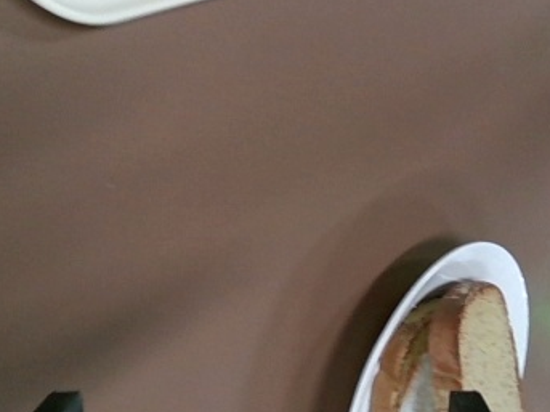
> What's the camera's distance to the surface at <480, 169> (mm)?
448
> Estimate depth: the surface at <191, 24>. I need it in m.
0.254
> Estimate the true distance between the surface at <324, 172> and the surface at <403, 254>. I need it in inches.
4.0
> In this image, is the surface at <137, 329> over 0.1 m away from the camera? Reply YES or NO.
YES
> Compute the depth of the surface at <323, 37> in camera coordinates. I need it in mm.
307
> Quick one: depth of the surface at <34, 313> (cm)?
23.5
